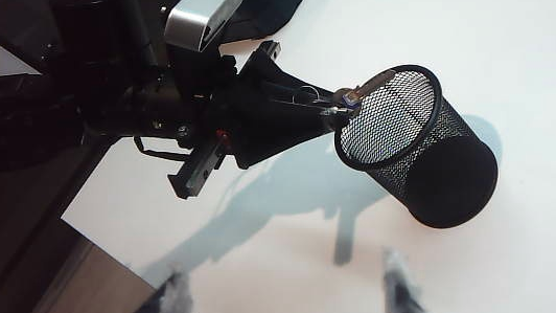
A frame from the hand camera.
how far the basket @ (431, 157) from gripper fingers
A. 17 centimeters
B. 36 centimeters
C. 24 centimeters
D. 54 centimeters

C

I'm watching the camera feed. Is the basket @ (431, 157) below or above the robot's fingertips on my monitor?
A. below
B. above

B

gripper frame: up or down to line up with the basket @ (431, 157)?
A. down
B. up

A

